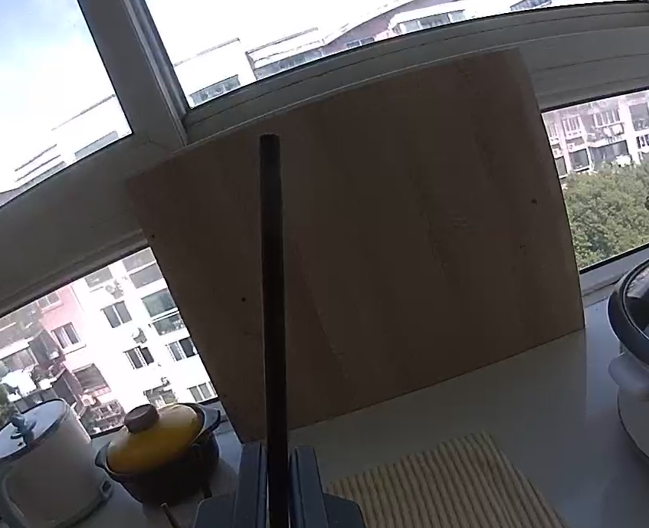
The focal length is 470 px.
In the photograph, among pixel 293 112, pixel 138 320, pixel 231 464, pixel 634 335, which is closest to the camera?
pixel 634 335

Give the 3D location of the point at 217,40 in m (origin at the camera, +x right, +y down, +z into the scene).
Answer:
(-0.144, -0.332, 0.625)

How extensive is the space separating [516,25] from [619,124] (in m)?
0.25

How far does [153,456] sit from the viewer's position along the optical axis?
536 millimetres

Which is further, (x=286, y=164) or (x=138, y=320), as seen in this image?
(x=138, y=320)

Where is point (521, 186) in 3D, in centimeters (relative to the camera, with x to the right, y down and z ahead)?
(26.5, -11.0, 59.3)

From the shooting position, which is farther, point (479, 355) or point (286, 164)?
point (479, 355)

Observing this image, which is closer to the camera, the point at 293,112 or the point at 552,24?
the point at 293,112

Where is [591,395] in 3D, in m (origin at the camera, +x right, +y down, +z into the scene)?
(0.335, 0.147, 0.500)

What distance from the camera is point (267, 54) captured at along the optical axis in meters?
0.64

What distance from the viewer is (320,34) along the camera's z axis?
2.093ft

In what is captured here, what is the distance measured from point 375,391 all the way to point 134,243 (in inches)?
15.70

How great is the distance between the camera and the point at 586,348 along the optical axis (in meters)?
0.59

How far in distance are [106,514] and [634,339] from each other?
69.3cm

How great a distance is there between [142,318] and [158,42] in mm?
432

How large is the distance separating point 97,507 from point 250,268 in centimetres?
43.1

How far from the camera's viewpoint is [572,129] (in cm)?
68.9

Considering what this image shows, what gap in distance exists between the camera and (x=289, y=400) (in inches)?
25.19

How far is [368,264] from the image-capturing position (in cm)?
60.6

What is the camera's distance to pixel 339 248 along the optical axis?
600mm

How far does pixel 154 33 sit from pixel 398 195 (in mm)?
414

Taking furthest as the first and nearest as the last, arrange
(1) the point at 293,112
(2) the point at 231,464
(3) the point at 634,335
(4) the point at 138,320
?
1. (4) the point at 138,320
2. (2) the point at 231,464
3. (1) the point at 293,112
4. (3) the point at 634,335

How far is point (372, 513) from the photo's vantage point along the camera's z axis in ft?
1.45
